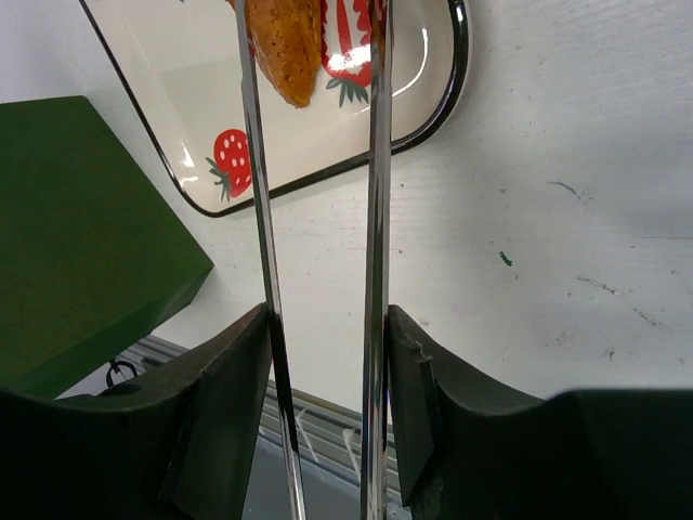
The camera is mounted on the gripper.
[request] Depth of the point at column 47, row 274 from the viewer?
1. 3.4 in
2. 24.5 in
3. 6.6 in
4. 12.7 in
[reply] 4.
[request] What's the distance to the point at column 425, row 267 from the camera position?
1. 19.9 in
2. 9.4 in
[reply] 2.
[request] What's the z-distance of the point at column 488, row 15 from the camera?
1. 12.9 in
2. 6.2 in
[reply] 2.
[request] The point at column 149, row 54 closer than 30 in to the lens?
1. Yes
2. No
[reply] 1.
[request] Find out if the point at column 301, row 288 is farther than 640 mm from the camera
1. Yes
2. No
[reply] 2.
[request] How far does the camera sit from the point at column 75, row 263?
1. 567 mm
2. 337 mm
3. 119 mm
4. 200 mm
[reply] 2.
